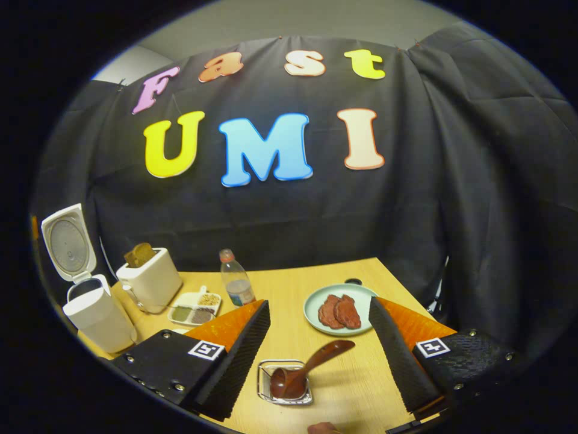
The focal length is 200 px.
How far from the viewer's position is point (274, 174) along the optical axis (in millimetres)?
733

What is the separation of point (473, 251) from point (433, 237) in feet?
0.680

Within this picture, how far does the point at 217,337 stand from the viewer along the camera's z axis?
0.266 ft

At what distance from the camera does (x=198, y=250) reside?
791 mm

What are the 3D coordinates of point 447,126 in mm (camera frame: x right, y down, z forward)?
(667, -467, 545)

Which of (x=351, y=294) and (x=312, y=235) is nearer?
(x=351, y=294)

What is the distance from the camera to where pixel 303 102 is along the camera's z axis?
0.675m

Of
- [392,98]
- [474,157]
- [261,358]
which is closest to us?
[261,358]

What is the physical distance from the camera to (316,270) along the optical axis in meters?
0.675

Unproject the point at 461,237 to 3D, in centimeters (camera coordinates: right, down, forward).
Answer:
(66.4, 8.9, 53.2)

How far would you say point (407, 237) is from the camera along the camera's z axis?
71.4cm

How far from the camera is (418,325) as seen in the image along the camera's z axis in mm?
75

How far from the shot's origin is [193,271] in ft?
2.630

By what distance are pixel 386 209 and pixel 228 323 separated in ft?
2.606

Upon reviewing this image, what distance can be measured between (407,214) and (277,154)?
60.6 centimetres

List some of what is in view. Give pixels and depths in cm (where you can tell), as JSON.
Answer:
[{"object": "wooden spoon", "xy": [331, 351]}, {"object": "metal chopstick holder", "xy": [306, 399]}, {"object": "rice cooker", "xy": [91, 307]}, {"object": "plate", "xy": [317, 301], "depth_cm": 48.7}]

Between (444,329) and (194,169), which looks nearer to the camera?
(444,329)

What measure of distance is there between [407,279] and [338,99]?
0.963 meters
